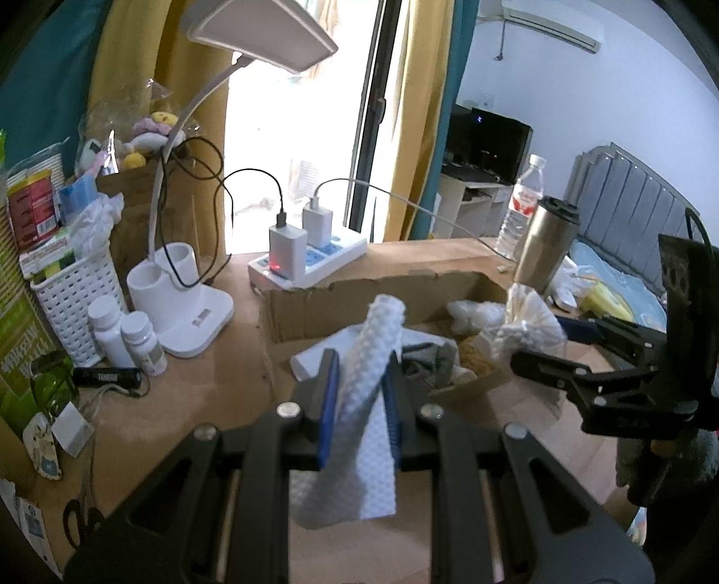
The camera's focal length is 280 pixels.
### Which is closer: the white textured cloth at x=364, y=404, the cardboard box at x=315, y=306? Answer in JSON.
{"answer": "white textured cloth"}

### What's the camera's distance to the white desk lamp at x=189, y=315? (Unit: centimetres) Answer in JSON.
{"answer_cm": 26.3}

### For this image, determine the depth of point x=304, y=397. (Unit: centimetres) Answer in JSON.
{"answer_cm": 8.7}

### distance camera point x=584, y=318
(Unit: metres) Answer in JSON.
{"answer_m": 0.369}

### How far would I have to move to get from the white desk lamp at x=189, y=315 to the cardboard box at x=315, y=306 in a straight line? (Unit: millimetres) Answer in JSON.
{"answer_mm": 146}

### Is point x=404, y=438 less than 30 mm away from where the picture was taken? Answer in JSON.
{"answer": false}

